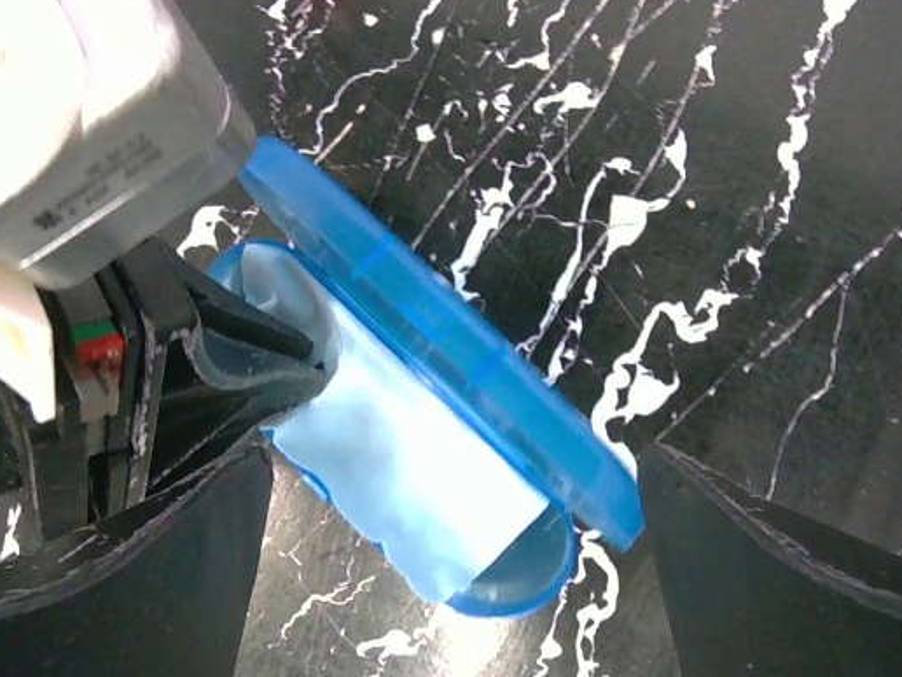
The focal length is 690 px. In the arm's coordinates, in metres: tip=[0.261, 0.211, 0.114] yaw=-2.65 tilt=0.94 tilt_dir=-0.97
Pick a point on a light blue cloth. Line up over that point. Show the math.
Light blue cloth: at (402, 457)
Where the gripper would land: (493, 447)
Gap right in the picture ≈ -0.034 m
Gap up in the picture ≈ -0.004 m
Picture right, in the arm's axes = (cos(yaw), sin(yaw)) = (cos(-2.65), sin(-2.65)) = (-0.882, -0.472)
Picture up, in the arm's axes = (-sin(yaw), cos(yaw)) = (0.472, -0.882)
Move = gap right * picture right + gap up * picture up = -0.034 * (-0.882, -0.472) + (-0.004) * (0.472, -0.882) = (0.028, 0.020) m
Target = tip + move = (0.261, 0.211) + (0.028, 0.020) = (0.289, 0.231) m
Length of the move = sqrt(0.028^2 + 0.020^2) = 0.034 m
Lined up to begin with (within 0.02 m)? 0.034 >= 0.02, so no
